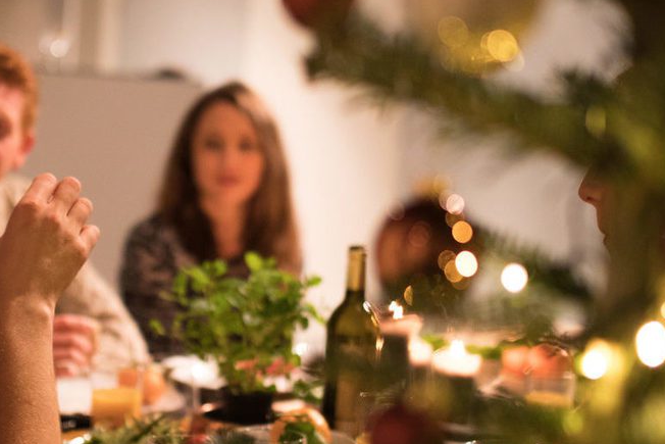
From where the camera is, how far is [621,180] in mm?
463

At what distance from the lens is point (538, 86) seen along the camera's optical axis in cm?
49

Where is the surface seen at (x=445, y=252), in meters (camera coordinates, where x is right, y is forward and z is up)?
(0.06, 0.57, -0.02)

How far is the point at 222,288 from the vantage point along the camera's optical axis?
179cm

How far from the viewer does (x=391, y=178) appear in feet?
17.6

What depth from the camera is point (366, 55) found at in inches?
17.1

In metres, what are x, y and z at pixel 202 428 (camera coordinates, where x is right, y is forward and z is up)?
(-0.19, 1.66, -0.31)

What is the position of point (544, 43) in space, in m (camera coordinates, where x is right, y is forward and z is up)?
(0.94, 5.23, 0.80)

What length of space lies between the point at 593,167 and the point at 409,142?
4.71 meters

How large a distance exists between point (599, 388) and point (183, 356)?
6.19 ft

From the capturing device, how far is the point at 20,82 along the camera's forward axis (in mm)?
2434

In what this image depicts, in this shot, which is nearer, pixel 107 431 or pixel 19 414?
pixel 19 414

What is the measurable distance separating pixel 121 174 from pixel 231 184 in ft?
2.93

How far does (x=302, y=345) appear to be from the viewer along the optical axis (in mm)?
2019

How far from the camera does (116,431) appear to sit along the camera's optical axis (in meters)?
1.53

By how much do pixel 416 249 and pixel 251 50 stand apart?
13.7 feet

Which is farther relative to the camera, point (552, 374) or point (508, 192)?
point (508, 192)

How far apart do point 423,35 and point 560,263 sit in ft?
0.43

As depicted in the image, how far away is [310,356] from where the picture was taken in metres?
0.58

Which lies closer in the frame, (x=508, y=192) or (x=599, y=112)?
(x=599, y=112)

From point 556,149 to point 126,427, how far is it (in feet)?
3.93

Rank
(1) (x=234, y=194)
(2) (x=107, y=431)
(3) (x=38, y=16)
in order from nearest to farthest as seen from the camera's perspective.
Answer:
(2) (x=107, y=431) → (1) (x=234, y=194) → (3) (x=38, y=16)

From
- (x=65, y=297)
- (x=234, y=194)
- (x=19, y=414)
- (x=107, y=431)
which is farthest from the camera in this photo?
(x=234, y=194)
